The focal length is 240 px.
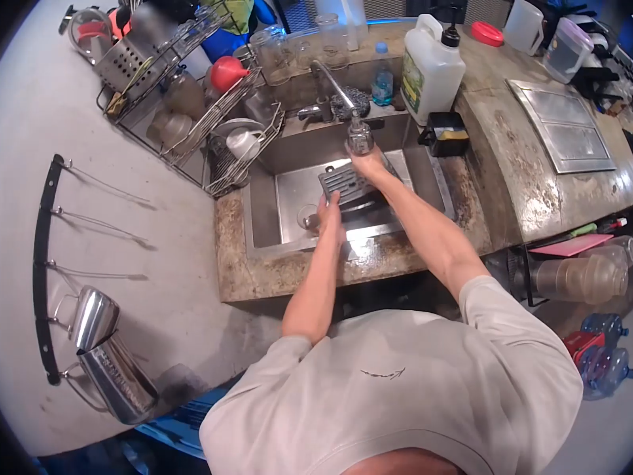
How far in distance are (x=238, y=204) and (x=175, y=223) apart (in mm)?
226

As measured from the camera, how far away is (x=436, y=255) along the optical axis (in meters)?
0.342

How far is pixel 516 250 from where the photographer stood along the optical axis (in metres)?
0.439

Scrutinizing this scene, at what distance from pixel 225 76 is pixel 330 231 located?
0.449 metres

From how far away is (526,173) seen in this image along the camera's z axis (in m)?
0.395

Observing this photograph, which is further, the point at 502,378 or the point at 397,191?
the point at 397,191

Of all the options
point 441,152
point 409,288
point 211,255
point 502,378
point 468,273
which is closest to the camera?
point 502,378

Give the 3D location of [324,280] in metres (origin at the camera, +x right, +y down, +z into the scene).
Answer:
(0.015, 0.083, 0.467)

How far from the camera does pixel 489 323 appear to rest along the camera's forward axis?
21.1 cm

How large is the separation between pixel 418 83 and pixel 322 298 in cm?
56.9

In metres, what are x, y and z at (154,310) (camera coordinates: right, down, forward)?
(-0.350, 0.157, 0.422)

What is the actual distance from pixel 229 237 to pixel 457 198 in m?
0.676

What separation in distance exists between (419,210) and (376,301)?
3.259 ft

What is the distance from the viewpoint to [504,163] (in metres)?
0.411

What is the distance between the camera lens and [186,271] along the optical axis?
560mm

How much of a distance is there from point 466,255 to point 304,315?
286 millimetres

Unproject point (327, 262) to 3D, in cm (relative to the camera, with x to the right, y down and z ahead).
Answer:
(2.2, 4.9, 48.9)

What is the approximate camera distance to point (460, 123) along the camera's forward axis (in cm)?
59.0

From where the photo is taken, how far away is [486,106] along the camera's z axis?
446mm

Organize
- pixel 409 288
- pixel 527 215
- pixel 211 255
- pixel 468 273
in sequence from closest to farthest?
1. pixel 468 273
2. pixel 527 215
3. pixel 211 255
4. pixel 409 288

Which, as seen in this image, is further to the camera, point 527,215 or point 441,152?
point 441,152

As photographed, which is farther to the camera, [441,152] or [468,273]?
[441,152]

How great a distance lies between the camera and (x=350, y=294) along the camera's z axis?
4.250 ft
